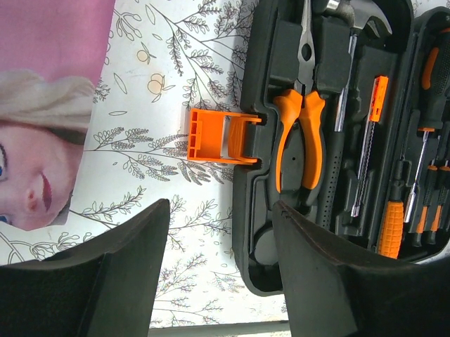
(1) Relative to the case at (396, 56), is the orange latch at (207, 123) on the left or the right in the image?
Solution: left
(2) The case at (396, 56) is the goal: which vertical direction on screen gets the orange latch at (207, 123) there?
Solution: up
(3) Imagine someone sliding the orange latch at (207, 123) over to the hammer at (361, 14). Right or left, in the image?
Solution: right
(4) Determine whether a 2 in forward translation of the gripper moves the fingertips beyond the point level with the hammer at (361, 14).
Solution: no
